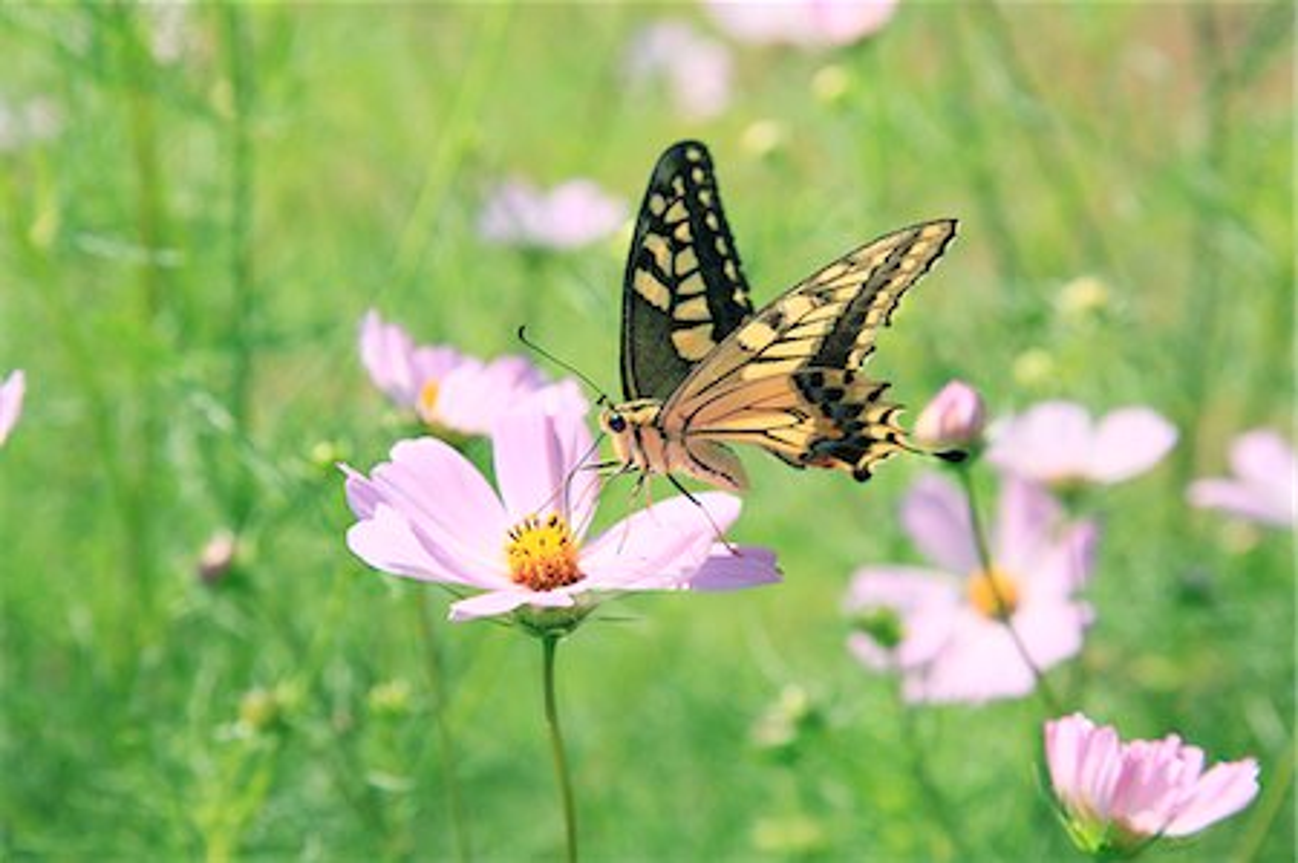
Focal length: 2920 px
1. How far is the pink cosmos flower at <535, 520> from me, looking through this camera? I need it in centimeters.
49.7 centimeters
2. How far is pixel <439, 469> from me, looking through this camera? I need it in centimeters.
48.3 centimeters
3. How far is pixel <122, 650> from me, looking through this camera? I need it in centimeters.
68.1 centimeters
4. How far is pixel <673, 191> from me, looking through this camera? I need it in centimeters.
52.0 centimeters
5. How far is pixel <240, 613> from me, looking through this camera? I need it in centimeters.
61.6 centimeters
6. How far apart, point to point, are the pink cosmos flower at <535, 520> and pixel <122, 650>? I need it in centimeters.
21.4 centimeters
